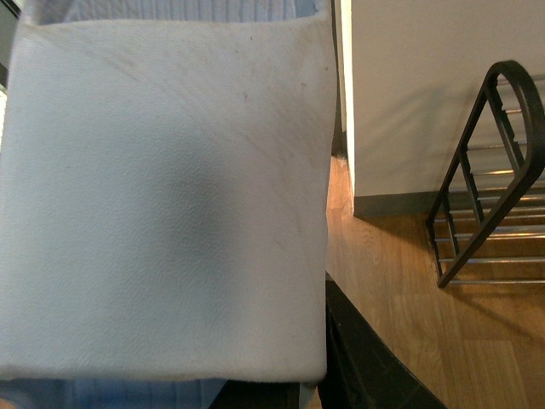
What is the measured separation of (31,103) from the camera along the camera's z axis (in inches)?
2.59

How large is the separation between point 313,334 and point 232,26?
0.211ft

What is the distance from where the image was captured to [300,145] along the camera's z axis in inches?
2.74

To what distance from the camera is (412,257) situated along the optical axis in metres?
0.764

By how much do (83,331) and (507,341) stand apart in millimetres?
816

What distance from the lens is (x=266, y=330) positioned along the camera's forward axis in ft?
0.210

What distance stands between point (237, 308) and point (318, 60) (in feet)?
0.173

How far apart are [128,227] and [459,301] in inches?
31.21

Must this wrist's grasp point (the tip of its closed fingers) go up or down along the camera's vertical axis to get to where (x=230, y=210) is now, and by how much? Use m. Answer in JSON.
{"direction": "up", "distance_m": 0.021}

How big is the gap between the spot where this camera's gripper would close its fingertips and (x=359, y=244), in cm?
73.5

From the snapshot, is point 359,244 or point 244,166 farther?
point 359,244

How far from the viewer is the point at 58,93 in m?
0.066

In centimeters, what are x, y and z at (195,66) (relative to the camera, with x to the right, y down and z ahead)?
(-1.5, -2.8, 6.8)

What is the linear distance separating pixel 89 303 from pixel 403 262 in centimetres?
78.2

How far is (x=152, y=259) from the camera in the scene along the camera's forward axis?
63 millimetres

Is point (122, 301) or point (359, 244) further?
point (359, 244)

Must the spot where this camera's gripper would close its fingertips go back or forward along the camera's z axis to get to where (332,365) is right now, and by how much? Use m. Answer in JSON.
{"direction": "back", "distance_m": 0.036}

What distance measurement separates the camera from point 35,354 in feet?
0.195

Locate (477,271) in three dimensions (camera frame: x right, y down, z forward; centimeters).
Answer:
(44.3, 13.5, 72.7)

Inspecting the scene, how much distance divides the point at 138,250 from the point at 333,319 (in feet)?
0.135

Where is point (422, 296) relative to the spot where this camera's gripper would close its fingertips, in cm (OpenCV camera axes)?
(31.4, 16.6, 62.2)

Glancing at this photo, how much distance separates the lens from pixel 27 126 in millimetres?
65

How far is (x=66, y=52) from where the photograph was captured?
0.222 ft

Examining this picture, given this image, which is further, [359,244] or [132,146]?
[359,244]

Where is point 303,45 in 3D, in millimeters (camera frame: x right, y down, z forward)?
(7, -34, 71)
